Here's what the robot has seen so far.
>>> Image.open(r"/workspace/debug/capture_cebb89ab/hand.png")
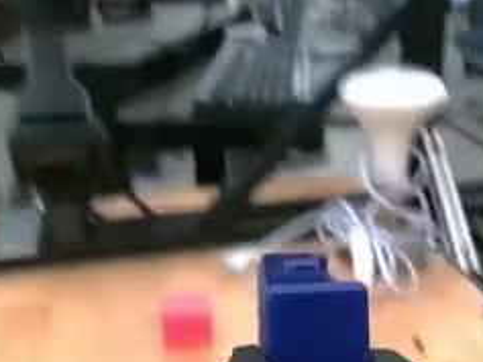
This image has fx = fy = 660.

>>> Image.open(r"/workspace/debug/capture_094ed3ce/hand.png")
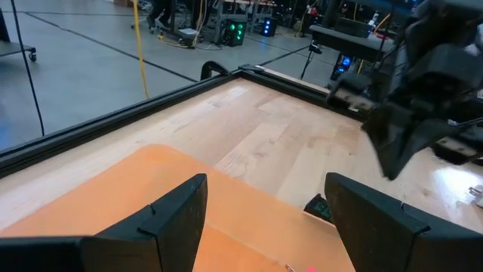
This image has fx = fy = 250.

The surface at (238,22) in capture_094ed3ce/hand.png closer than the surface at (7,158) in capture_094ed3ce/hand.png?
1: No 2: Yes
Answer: 1
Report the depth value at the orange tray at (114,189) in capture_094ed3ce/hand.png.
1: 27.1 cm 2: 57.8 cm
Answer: 1
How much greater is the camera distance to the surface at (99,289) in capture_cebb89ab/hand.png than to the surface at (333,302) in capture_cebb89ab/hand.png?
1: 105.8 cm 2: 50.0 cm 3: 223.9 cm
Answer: 2
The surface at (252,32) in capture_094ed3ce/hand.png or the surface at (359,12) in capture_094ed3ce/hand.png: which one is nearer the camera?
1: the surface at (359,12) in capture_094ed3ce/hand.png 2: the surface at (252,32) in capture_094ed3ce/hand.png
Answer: 1
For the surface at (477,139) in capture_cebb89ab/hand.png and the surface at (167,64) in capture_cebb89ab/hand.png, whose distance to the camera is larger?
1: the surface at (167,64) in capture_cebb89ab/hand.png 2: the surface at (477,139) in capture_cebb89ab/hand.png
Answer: 2
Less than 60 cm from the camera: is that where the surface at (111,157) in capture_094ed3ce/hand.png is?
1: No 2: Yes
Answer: 2
